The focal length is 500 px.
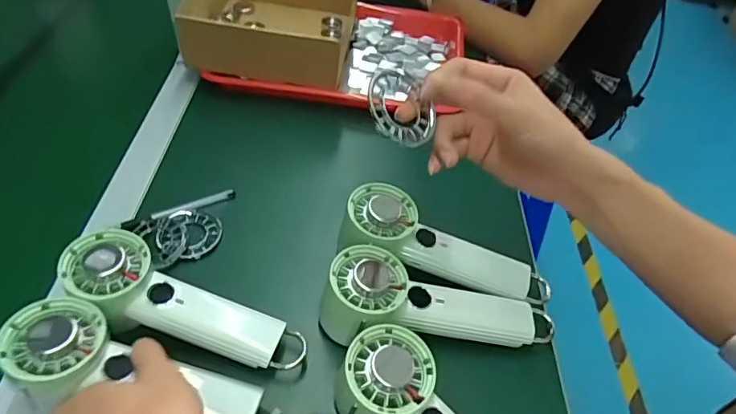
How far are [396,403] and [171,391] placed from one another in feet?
0.480

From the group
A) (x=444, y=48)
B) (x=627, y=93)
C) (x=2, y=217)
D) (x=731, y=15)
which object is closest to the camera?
(x=444, y=48)

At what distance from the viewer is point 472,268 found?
1.491ft

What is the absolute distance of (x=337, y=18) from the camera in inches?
28.86

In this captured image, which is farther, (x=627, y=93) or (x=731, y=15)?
(x=731, y=15)

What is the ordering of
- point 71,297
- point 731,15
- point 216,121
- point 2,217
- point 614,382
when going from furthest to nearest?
point 731,15 → point 614,382 → point 2,217 → point 216,121 → point 71,297

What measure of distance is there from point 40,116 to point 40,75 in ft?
0.229

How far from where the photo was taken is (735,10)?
1985 millimetres

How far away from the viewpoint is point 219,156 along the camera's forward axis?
0.611m

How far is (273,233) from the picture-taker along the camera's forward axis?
616 millimetres

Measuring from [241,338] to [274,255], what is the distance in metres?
0.224

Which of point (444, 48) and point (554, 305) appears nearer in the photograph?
point (444, 48)

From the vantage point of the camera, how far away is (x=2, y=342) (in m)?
0.333

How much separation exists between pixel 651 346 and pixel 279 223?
2.859ft

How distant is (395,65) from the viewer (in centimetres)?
68.8

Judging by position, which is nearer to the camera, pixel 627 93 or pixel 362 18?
pixel 362 18

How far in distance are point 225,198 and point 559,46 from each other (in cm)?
53.5

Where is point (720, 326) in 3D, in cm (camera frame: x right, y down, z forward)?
(26.7, 9.1, 38.1)

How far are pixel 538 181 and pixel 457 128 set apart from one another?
7.4cm

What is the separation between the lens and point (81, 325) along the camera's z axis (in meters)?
0.358

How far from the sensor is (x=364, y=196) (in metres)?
0.460

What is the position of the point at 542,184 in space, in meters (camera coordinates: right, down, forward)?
(0.133, -0.017, 0.381)

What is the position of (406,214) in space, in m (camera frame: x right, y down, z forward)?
(0.035, 0.007, 0.459)
